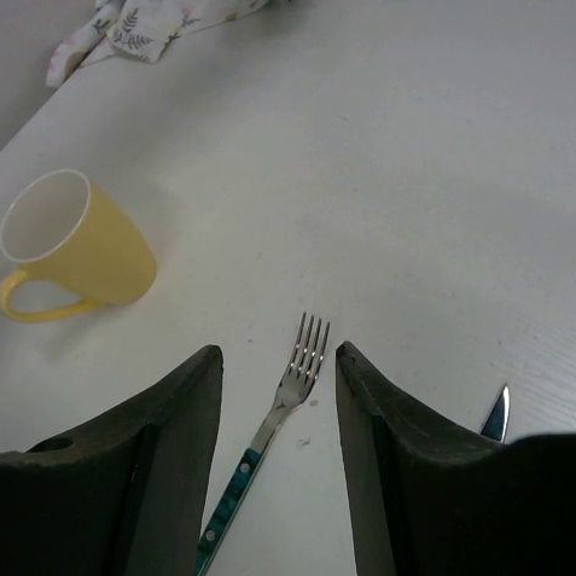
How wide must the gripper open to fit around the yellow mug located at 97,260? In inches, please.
3.7 inches

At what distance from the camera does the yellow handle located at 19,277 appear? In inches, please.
13.3 inches

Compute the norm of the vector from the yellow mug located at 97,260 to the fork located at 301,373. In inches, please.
6.7 inches

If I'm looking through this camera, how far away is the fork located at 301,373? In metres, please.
0.333 metres

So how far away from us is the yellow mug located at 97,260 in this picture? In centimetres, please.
35.1 centimetres

